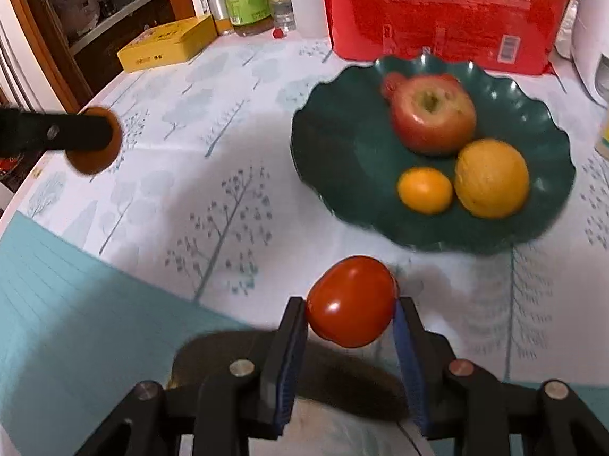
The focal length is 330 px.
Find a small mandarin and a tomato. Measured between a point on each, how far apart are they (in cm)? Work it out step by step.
Small mandarin: pixel (424, 188), depth ≈ 20.7 cm
Tomato: pixel (352, 301), depth ≈ 10.7 cm
Difference across the image ≈ 6.8 cm
Depth difference = 20.7 - 10.7 = 10.0 cm
Straight-line distance = √(difference across the image² + depth difference²) = √(6.8² + 10.0²) = 12.1 cm
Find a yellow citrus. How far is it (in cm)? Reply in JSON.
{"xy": [492, 178], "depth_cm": 19.0}
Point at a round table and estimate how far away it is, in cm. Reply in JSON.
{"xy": [147, 239], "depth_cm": 23.7}
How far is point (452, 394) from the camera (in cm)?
6.7
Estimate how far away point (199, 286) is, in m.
0.210
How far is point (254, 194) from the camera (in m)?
0.254
